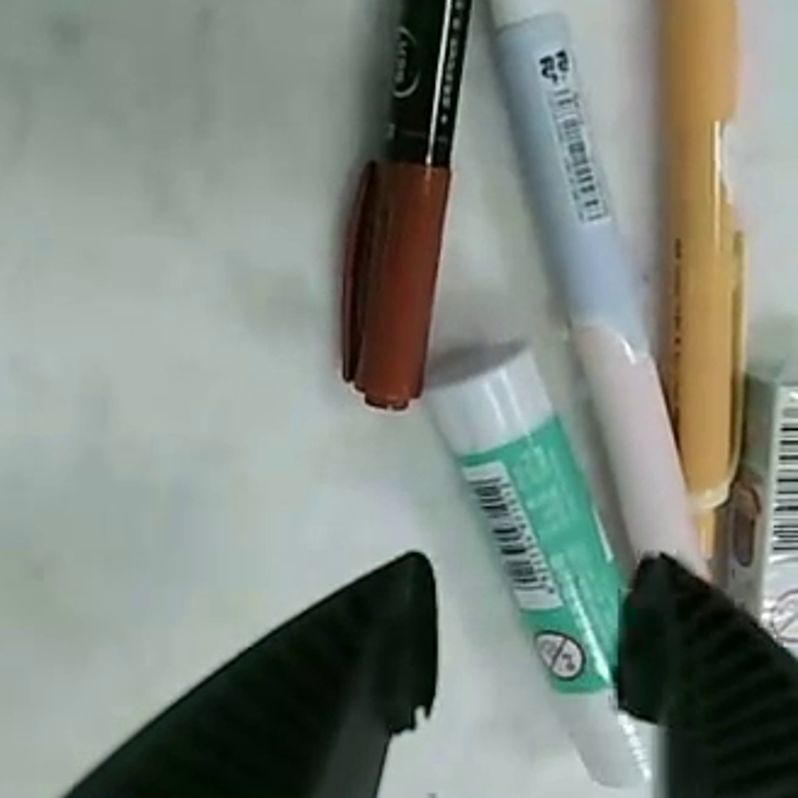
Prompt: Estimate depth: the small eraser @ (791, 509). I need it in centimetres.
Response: about 20 cm

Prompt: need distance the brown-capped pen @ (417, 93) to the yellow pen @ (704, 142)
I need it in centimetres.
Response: about 5 cm

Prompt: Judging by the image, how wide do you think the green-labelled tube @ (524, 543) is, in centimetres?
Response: about 2 cm

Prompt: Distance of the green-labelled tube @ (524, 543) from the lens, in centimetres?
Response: about 19 cm

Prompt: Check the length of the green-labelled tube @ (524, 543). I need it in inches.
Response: about 3 in

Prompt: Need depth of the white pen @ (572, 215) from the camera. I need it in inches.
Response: about 7 in

